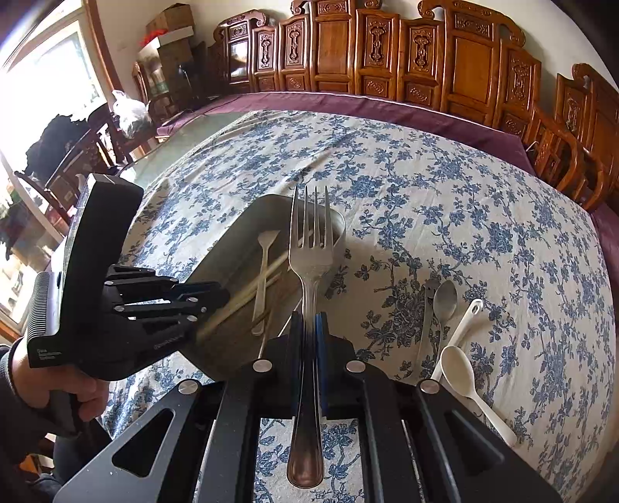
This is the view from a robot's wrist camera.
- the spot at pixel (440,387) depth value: 63 millimeters
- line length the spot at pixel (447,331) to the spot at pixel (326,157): 355 millimeters
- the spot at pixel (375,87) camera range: 912 millimeters
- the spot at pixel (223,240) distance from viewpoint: 255 millimeters
